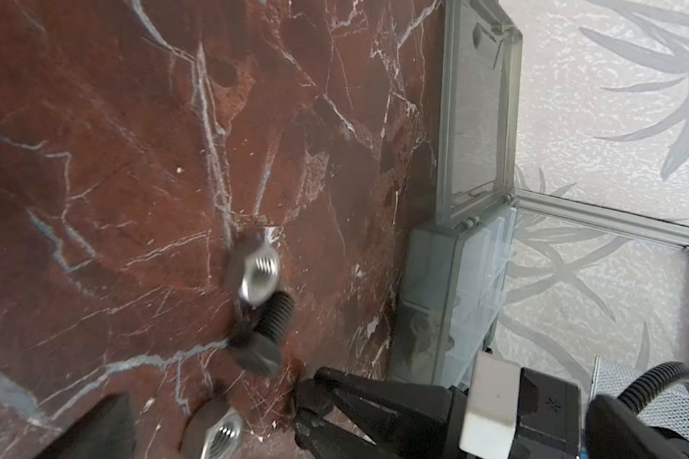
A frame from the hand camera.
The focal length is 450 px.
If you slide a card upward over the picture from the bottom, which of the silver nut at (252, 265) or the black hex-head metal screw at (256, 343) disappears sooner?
the black hex-head metal screw
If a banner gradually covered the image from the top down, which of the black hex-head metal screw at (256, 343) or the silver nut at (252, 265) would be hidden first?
the silver nut
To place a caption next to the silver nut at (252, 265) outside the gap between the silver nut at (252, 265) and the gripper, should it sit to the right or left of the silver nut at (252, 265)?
left
